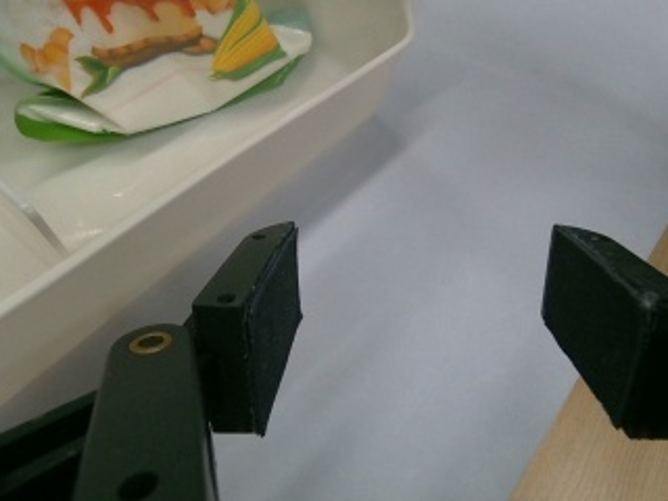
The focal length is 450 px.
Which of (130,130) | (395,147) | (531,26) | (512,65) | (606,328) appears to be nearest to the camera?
(606,328)

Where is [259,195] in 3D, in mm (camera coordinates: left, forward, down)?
(29, 187, -22)

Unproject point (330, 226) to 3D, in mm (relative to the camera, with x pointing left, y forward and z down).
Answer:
(1, 195, -10)

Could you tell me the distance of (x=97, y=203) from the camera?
7.20 inches

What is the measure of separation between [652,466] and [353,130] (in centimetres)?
20.0

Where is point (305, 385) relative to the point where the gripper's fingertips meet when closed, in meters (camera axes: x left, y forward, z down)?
(0.030, 0.051, 0.045)

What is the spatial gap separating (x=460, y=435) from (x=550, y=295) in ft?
0.264

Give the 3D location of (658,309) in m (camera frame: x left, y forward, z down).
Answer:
(-0.051, 0.066, 0.009)

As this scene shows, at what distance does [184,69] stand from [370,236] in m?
0.109

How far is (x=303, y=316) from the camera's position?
0.173 metres

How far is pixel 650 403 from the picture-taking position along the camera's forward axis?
0.232ft

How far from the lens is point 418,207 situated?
0.208 metres

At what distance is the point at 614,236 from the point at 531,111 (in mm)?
88

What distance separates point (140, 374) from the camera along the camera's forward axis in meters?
0.066

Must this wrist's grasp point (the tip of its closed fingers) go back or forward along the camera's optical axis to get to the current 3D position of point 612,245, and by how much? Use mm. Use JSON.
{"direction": "back", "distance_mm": 23}

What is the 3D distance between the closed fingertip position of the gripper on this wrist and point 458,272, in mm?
90

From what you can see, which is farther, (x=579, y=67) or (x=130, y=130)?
(x=579, y=67)

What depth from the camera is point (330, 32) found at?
0.231m

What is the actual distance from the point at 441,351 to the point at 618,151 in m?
0.180

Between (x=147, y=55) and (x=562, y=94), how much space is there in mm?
233

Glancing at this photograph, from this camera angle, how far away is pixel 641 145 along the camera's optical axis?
0.261 m

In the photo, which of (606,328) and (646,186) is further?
(646,186)

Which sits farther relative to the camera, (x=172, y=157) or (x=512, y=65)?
(x=512, y=65)

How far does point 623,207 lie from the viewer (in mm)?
231

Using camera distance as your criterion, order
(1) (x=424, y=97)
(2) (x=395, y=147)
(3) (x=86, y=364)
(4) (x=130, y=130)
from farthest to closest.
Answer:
(1) (x=424, y=97) > (2) (x=395, y=147) > (4) (x=130, y=130) > (3) (x=86, y=364)

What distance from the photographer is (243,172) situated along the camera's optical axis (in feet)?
0.507

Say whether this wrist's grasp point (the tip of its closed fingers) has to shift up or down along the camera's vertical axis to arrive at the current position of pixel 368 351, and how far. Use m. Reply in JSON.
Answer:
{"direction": "down", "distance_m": 0.036}
